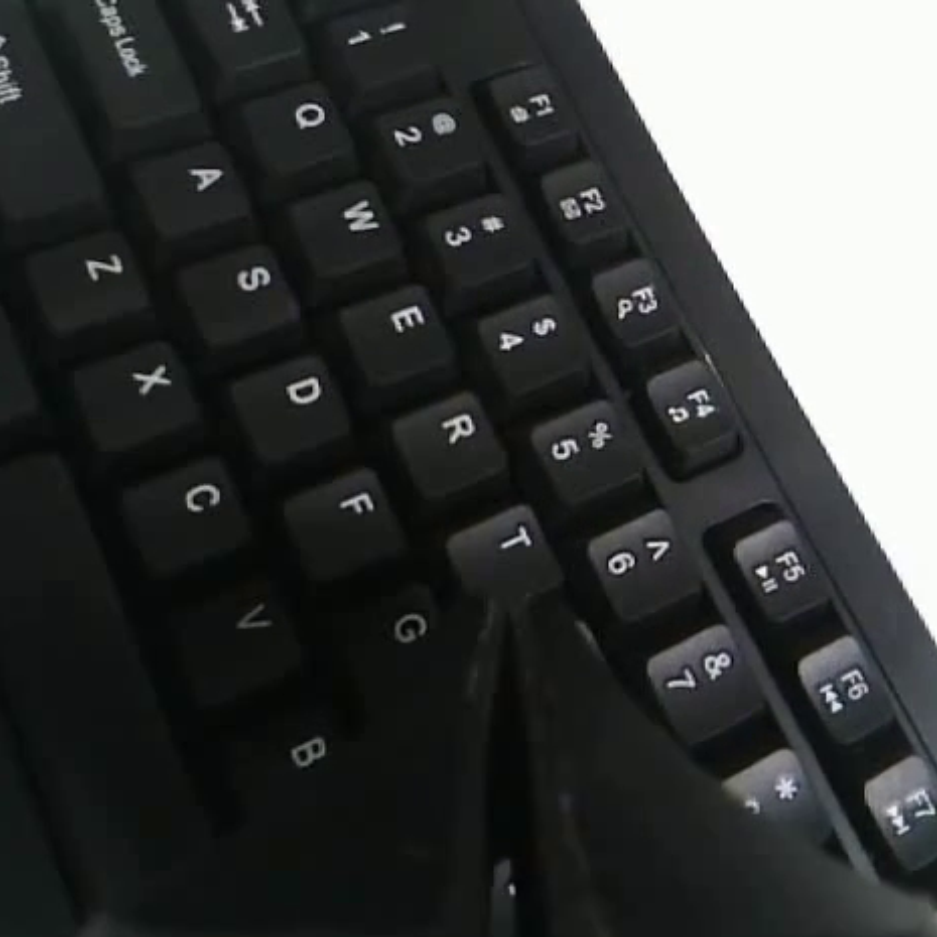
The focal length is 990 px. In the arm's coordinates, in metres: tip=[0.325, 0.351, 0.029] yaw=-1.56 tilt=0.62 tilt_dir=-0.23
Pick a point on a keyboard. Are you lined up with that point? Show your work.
Keyboard: pixel (289, 323)
Spot straight below the gripper: (478, 717)
Gap right in the image ~ -0.028 m
Gap up in the image ~ 0.056 m
Image right, in the arm's axes = (cos(yaw), sin(yaw)) = (cos(-1.56), sin(-1.56)) = (0.011, -1.000)
Image up, in the arm's axes = (-sin(yaw), cos(yaw)) = (1.000, 0.011)
Move = gap right * image right + gap up * image up = -0.028 * (0.011, -1.000) + 0.056 * (1.000, 0.011) = (0.056, 0.029) m
New position = tip + move = (0.325, 0.351) + (0.056, 0.029) = (0.381, 0.380) m
Distance to move = sqrt(0.056**2 + 0.029**2) = 0.063 m
Lined up (within 0.02 m)? 0.063 >= 0.02, so no
